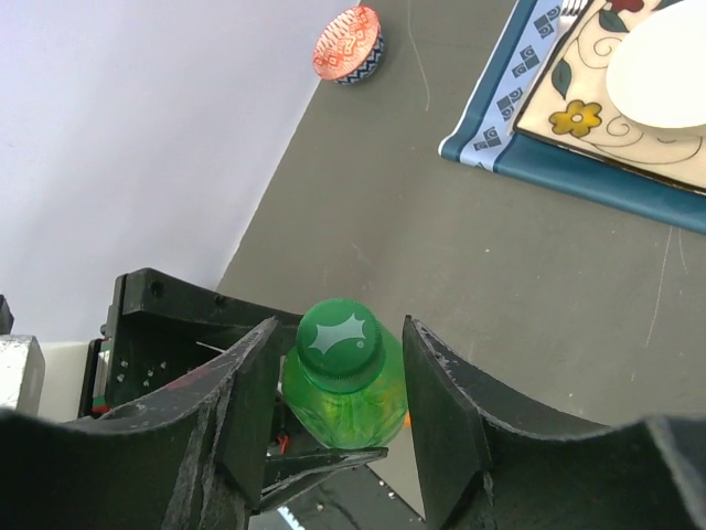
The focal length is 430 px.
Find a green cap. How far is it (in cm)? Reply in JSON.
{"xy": [339, 337], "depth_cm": 14.7}
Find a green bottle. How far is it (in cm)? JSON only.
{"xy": [344, 391], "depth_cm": 15.7}
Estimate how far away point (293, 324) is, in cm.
22.7
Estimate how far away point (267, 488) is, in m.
0.191
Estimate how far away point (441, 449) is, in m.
0.090
